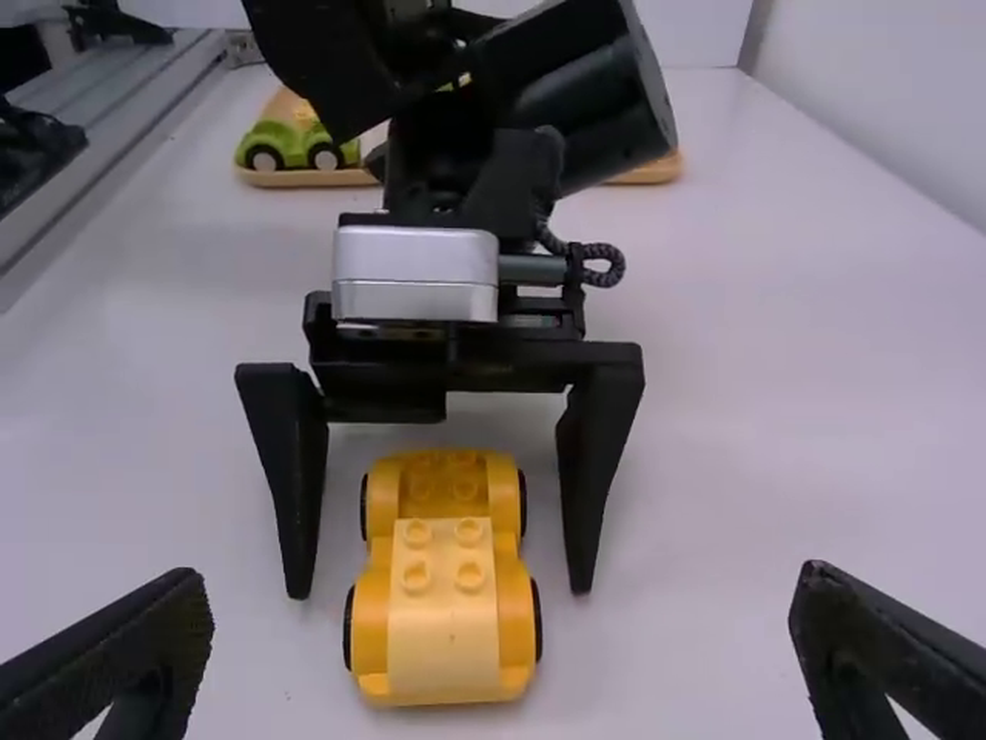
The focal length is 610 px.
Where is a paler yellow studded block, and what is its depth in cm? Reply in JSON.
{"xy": [442, 609], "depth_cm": 17.6}
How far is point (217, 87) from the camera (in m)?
0.686
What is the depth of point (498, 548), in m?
0.205
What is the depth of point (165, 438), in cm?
27.4
